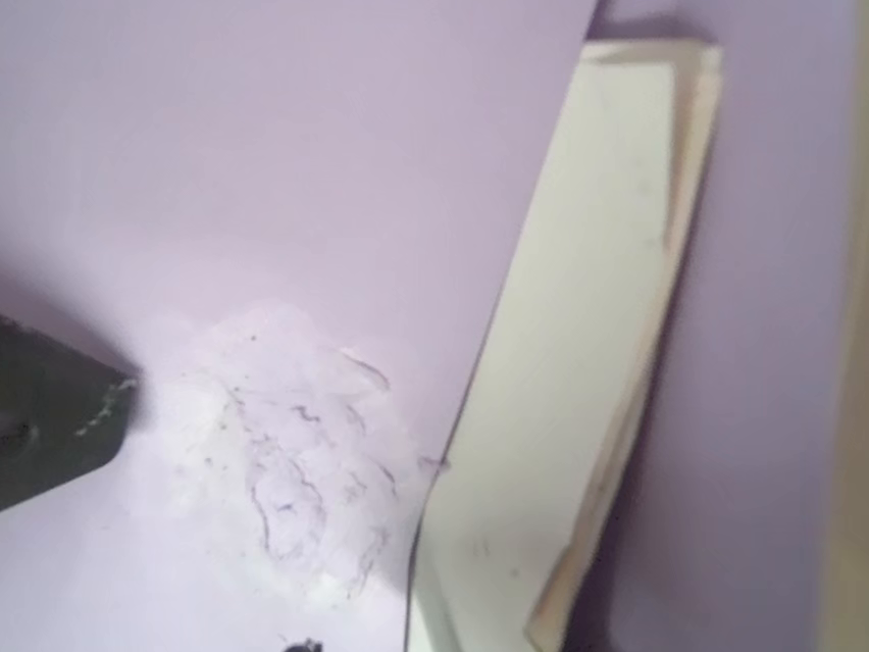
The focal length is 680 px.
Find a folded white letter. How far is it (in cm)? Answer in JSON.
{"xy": [607, 269], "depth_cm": 8.4}
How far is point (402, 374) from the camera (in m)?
0.101
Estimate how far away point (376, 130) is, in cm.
9.2
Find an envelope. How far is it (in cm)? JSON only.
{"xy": [204, 4], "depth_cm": 9.7}
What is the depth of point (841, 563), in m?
0.084
